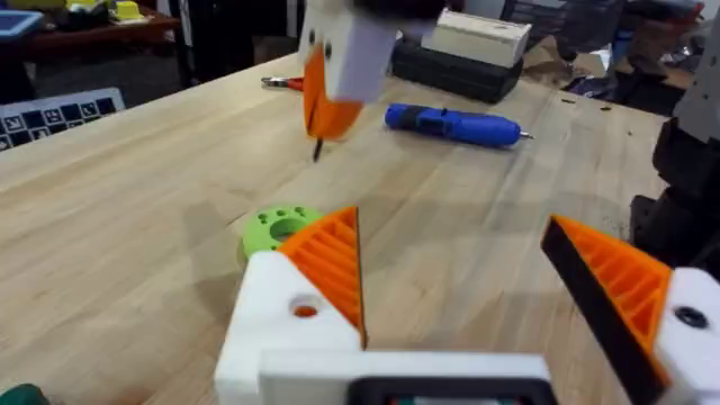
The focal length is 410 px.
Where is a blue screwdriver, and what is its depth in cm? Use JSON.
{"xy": [484, 129], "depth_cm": 60.7}
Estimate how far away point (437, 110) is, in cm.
63.1
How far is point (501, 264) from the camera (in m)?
0.421
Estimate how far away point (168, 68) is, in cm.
331.4
